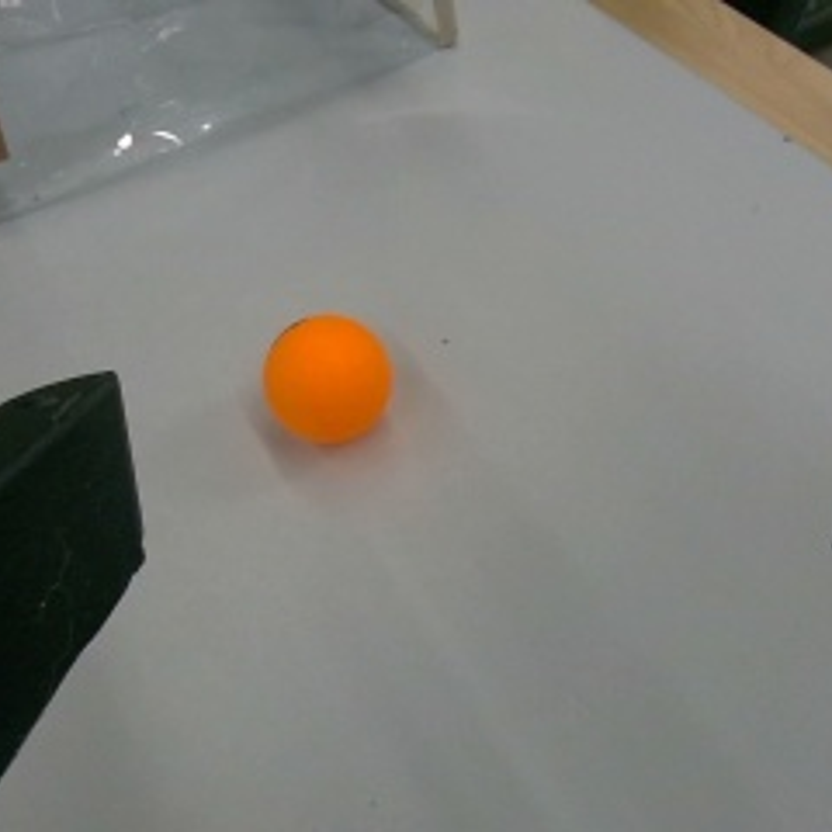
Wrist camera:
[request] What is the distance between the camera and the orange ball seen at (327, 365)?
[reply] 22.0 cm
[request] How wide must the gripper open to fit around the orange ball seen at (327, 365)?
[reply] 3.7 cm
